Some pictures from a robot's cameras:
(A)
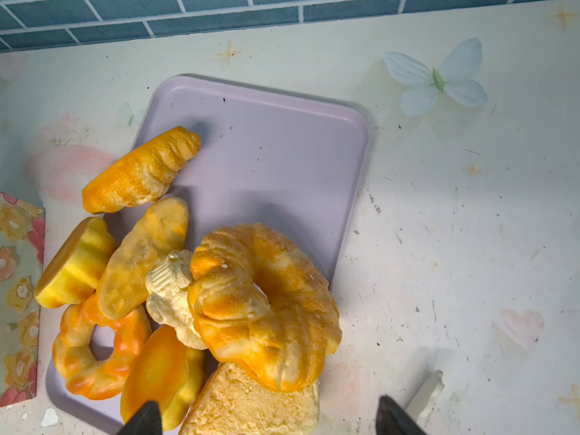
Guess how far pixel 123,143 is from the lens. 37.0 cm
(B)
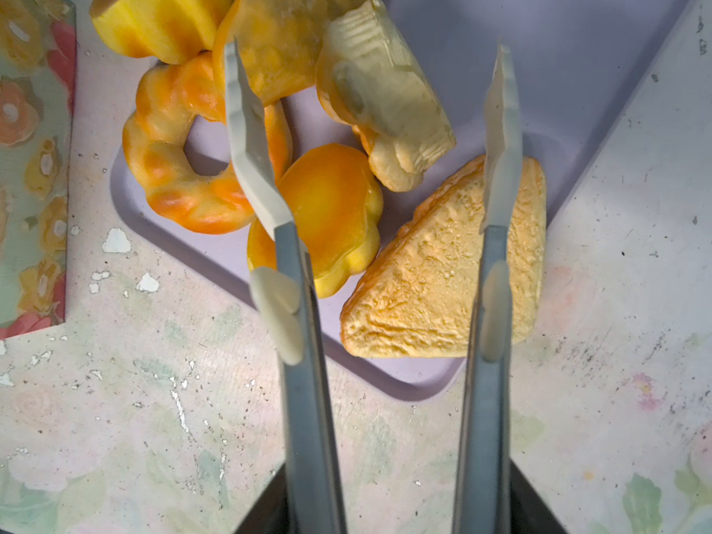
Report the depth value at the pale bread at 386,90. 16.0 cm
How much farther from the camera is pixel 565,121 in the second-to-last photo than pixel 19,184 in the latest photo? 11.1 cm
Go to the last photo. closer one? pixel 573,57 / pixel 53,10 Pixel 573,57
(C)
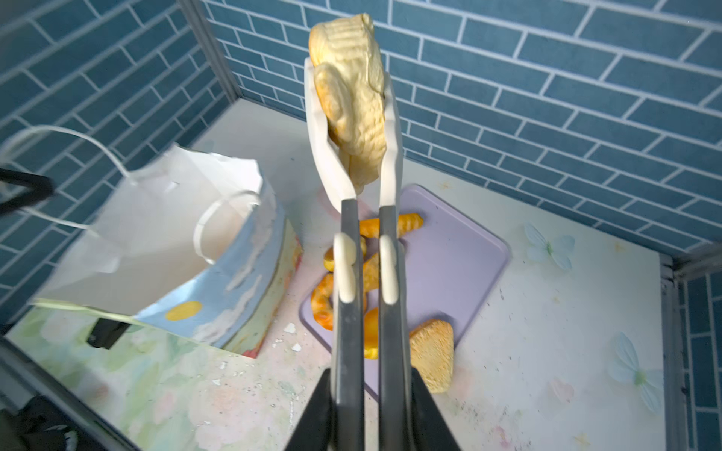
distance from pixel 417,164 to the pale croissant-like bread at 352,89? 52.7 cm
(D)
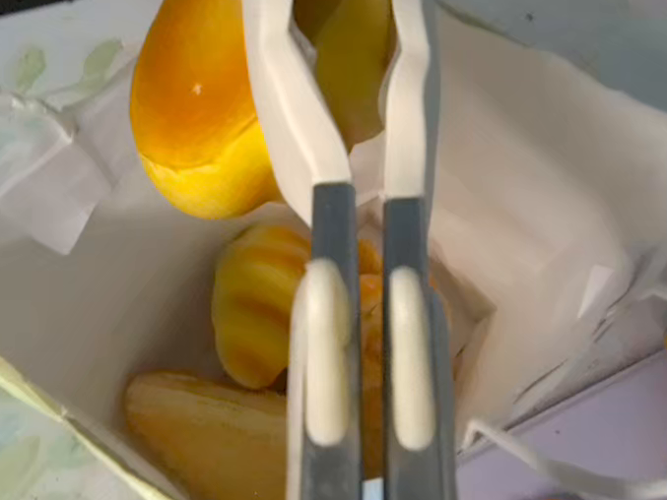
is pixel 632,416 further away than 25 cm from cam Yes
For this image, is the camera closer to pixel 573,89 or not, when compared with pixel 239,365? Yes
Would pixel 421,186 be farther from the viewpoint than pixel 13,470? No
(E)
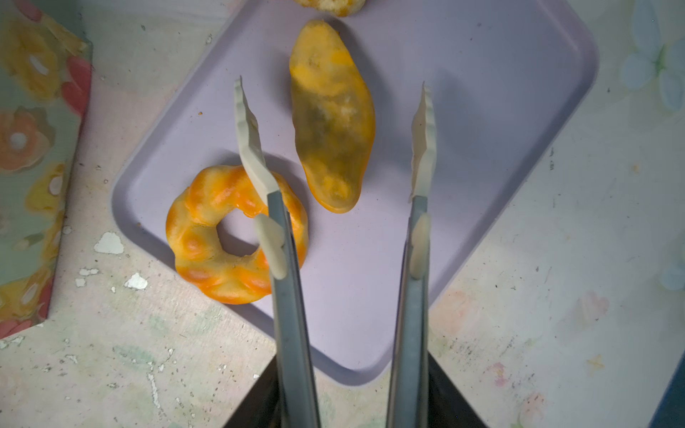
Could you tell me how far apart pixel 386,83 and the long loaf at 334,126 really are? 7.8 cm
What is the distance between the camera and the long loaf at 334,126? 16.9 cm
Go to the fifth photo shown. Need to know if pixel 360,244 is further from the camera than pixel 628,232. No
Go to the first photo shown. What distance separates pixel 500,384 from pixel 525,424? 3.4 cm
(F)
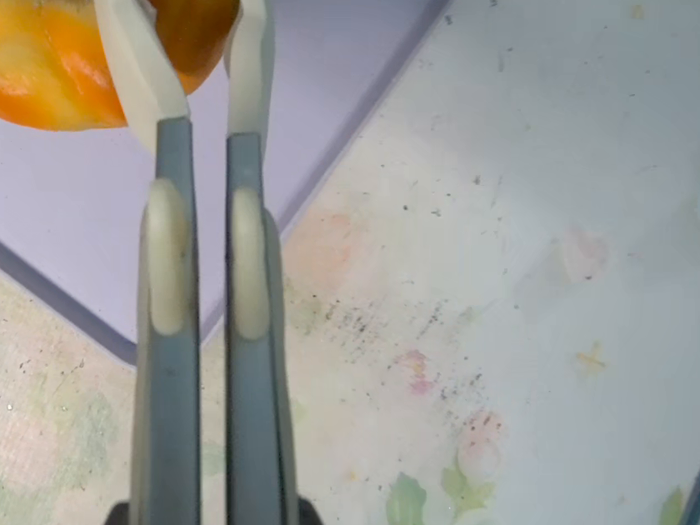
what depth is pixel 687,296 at 45.8 cm
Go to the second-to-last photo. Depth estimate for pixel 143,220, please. 19.5 cm
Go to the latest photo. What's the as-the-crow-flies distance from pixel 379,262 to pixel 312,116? 9.1 cm
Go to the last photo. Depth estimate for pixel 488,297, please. 38.8 cm
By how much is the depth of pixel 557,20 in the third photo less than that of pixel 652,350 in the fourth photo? 11.9 cm
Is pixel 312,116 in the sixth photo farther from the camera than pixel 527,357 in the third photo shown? No
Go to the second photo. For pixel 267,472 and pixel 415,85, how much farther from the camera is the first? 12.9 cm
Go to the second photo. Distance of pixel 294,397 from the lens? 7.7 cm
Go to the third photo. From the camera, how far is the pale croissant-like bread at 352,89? 12.9 cm
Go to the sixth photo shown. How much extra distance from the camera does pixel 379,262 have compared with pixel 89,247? 7.8 cm
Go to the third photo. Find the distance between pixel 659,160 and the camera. 42.2 cm
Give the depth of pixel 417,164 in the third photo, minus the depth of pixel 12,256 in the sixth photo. 37.4 cm
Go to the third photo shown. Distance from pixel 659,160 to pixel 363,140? 57.1 cm
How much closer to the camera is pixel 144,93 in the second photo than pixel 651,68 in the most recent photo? 18.2 cm
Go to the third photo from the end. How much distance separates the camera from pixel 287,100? 11.3 cm
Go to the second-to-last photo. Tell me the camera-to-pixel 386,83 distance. 21.0 cm
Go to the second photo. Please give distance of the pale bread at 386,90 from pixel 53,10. 23.7 cm
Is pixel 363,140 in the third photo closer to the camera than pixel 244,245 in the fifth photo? Yes
